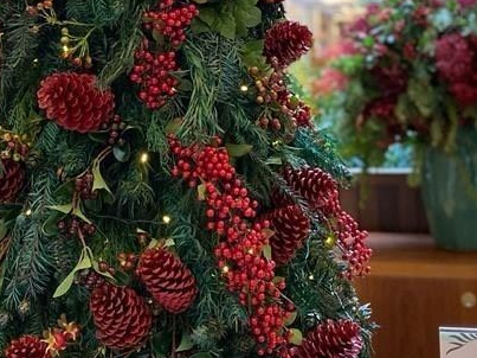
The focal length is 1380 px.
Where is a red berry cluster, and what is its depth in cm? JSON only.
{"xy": [238, 243], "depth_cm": 149.8}
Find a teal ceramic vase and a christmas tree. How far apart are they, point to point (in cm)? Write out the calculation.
Teal ceramic vase: at (464, 191), depth ≈ 270.6 cm
Christmas tree: at (134, 90), depth ≈ 158.4 cm
Difference across the image ≈ 63.7 cm
Depth difference = 270.6 - 158.4 = 112.2 cm
Distance = sqrt(difference across the image^2 + depth difference^2) = sqrt(63.7^2 + 112.2^2) = 129.0 cm
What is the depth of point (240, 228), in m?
1.51
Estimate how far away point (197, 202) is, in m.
1.54
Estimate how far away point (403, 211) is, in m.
3.03
